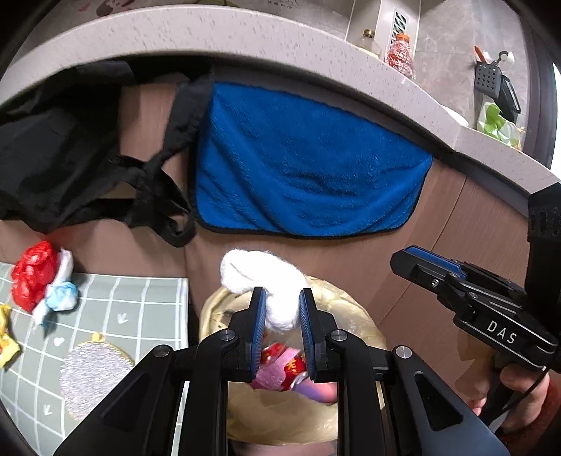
Q: Find the distance between pixel (121, 259) and pixel (111, 175). Give it in mm. Roughly is fine.
A: 123 mm.
Q: Pixel (111, 175) and pixel (419, 132): which is further from the camera?
A: Pixel (419, 132).
Q: Pixel (121, 259) is how far from the camera in mm? Roughly is fine.
A: 237 mm.
